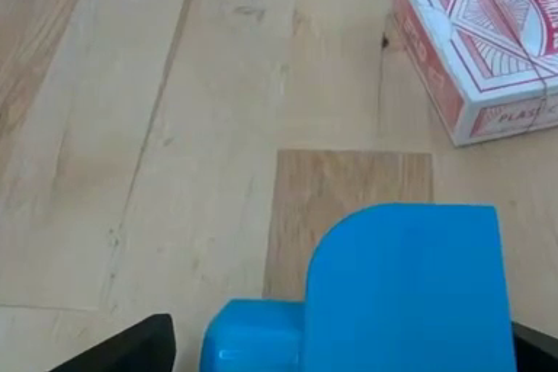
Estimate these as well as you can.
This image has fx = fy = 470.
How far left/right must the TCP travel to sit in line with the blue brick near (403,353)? Right by 0.4 inches
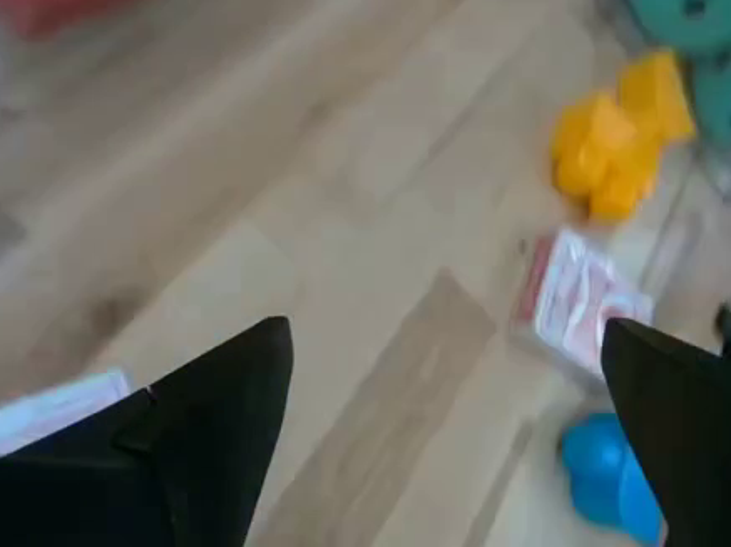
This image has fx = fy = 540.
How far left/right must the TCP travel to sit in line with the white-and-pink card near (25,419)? Left by 4.8 inches
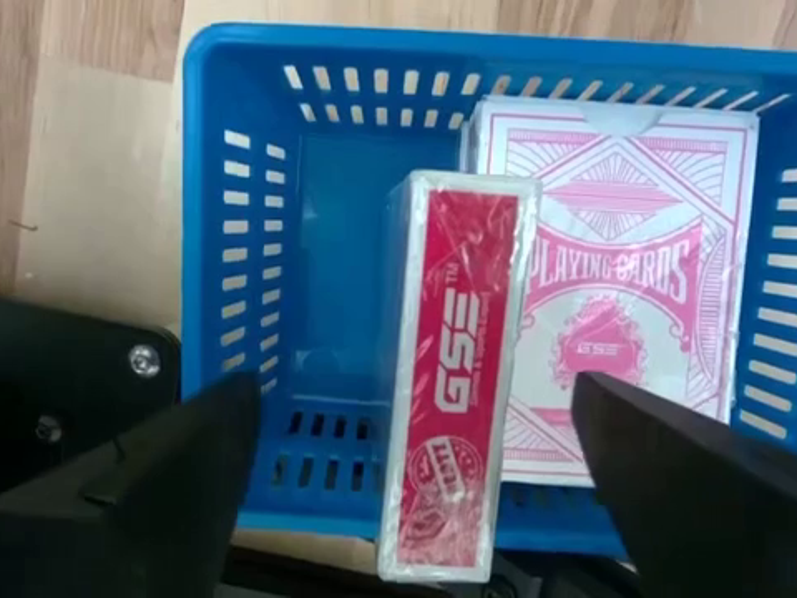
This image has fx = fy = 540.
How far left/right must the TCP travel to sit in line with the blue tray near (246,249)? Left by 1.7 inches
